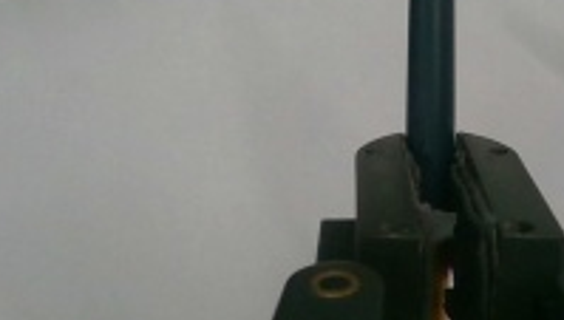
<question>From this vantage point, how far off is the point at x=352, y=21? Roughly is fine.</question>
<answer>24 centimeters</answer>
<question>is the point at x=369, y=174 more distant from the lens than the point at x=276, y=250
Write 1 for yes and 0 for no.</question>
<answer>0</answer>
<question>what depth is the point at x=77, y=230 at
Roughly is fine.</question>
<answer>23 centimeters</answer>
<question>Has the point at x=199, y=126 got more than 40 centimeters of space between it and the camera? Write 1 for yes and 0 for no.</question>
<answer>0</answer>
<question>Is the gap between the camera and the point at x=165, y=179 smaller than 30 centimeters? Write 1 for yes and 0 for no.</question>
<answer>1</answer>
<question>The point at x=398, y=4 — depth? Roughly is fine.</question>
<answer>24 centimeters</answer>
